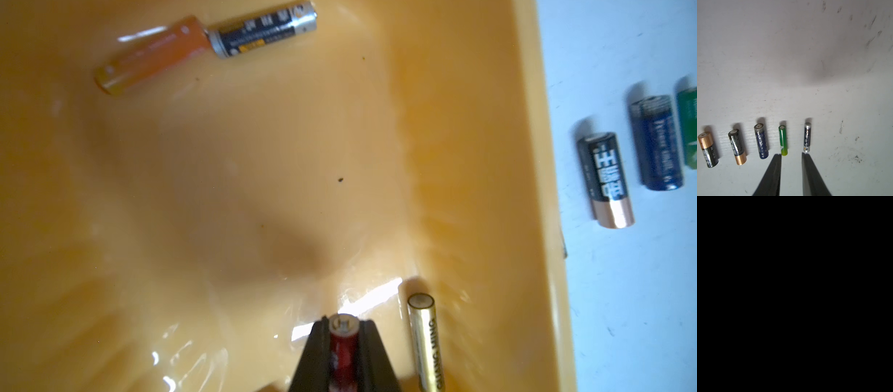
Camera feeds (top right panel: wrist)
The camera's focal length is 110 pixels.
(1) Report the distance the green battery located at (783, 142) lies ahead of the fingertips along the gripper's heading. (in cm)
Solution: Around 5.1 centimetres forward.
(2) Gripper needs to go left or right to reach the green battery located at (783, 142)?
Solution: Pretty sure it's left.
